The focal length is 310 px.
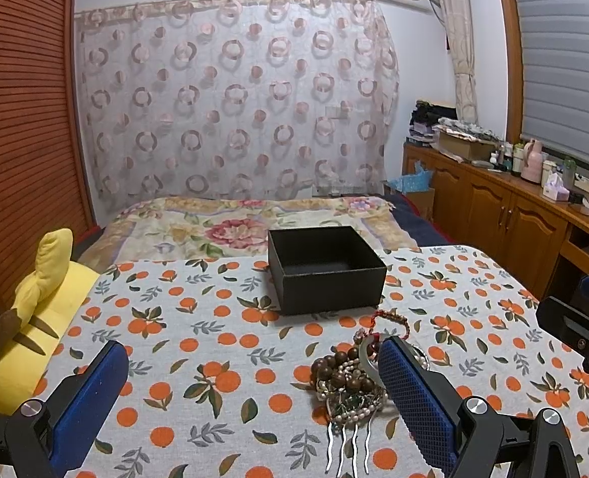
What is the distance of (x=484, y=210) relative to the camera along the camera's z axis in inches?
59.72

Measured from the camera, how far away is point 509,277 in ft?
1.484

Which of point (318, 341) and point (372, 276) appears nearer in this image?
point (318, 341)

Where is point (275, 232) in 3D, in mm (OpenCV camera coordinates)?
(-27, -9, 445)

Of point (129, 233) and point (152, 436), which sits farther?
point (129, 233)

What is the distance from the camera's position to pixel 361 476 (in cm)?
18.3

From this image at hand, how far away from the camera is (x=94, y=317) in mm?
325

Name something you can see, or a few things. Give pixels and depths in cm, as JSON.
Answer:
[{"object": "metal hair comb", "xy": [348, 448], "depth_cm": 20.7}, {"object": "yellow plush toy", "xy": [22, 330], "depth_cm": 36.8}]

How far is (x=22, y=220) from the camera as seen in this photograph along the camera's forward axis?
667mm

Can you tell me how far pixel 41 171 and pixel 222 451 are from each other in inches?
41.62

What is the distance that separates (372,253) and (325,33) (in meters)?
2.074

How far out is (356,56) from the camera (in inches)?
76.52

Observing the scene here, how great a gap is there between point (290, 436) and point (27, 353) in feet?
1.477

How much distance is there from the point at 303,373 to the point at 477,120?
232.6cm

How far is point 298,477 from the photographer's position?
183mm

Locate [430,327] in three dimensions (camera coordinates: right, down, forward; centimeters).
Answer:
(16.9, 10.5, 34.5)

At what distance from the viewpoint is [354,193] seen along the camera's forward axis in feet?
7.743

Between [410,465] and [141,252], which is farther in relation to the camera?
[141,252]
